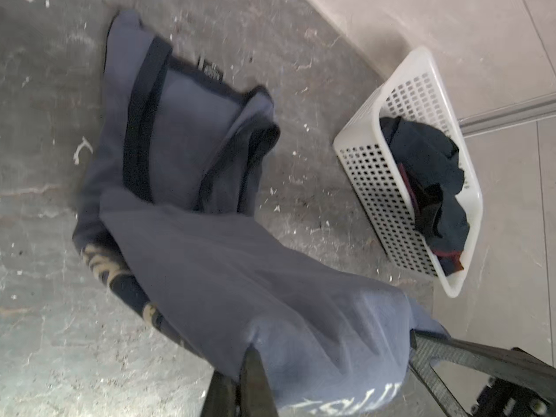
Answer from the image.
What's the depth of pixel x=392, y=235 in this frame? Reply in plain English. Pixel x=392, y=235 lies at roughly 55.9 centimetres from the camera.
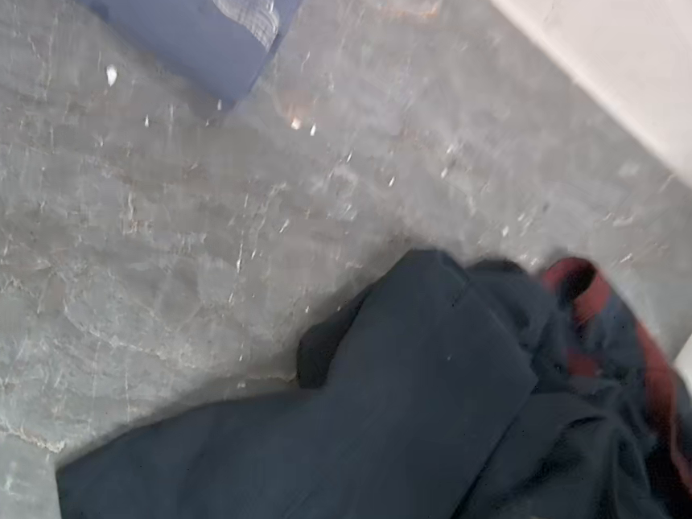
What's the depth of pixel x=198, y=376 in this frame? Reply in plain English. Pixel x=198, y=376 lies at roughly 29.3 centimetres from the camera.
